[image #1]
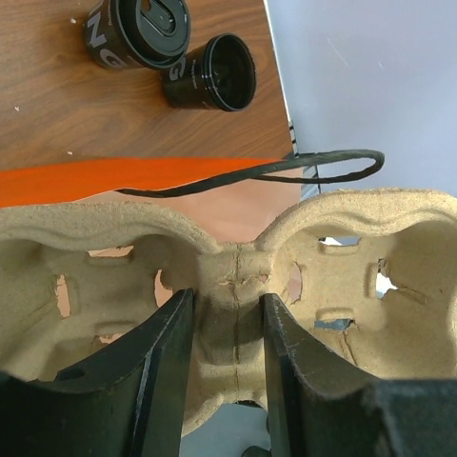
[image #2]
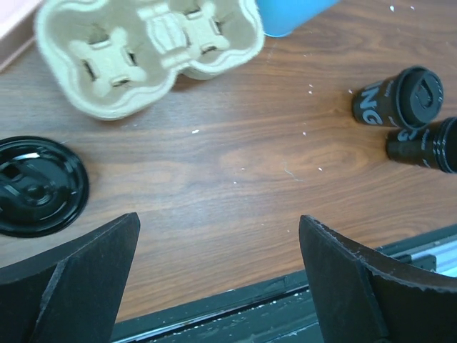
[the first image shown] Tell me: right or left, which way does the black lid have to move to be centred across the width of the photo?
right

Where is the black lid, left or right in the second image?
right

